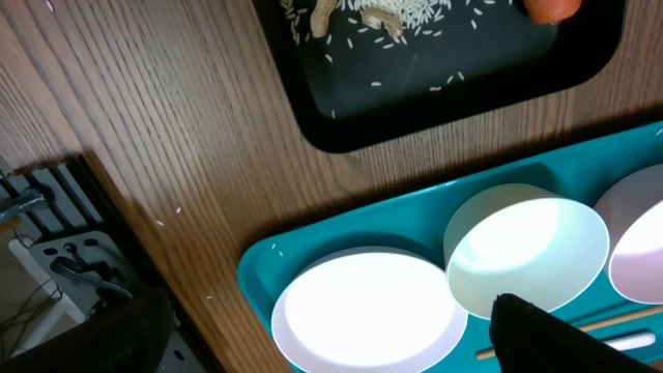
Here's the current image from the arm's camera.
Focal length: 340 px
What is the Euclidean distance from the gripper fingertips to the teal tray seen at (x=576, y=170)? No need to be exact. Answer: 27 centimeters
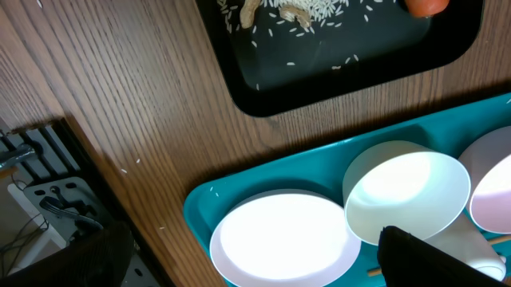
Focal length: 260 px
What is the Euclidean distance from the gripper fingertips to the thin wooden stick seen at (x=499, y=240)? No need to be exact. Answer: 41 centimeters
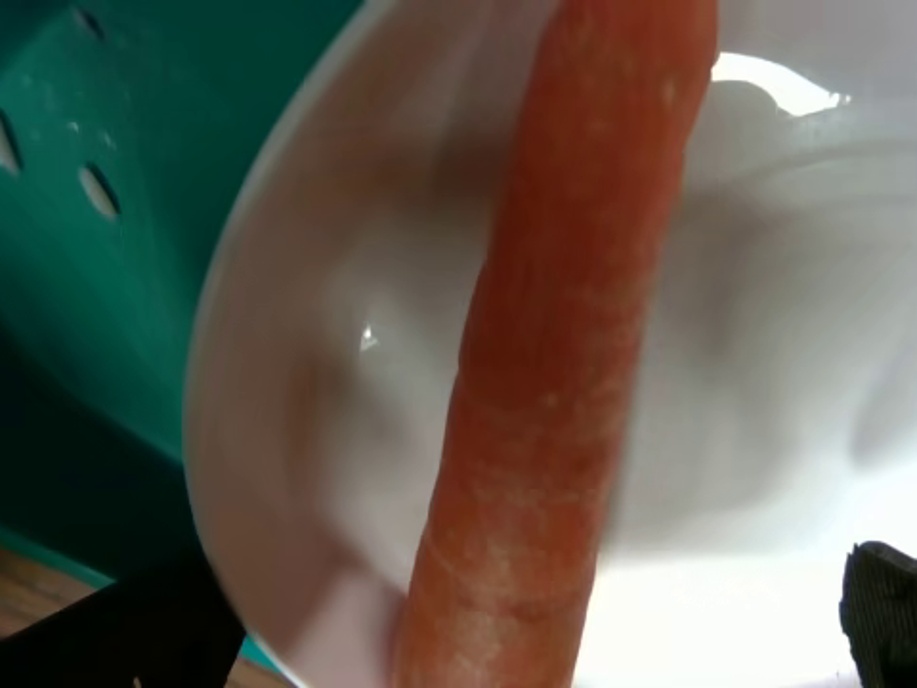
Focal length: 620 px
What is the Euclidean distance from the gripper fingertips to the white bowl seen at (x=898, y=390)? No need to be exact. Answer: 6 centimeters
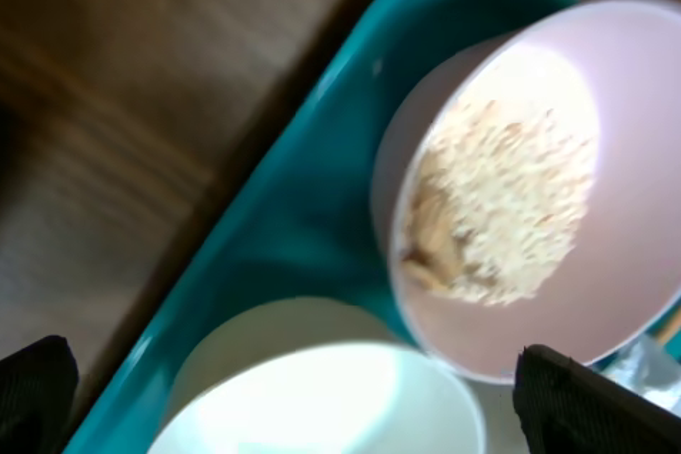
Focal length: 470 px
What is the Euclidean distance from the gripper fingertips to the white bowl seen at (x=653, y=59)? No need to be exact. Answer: 14 centimeters
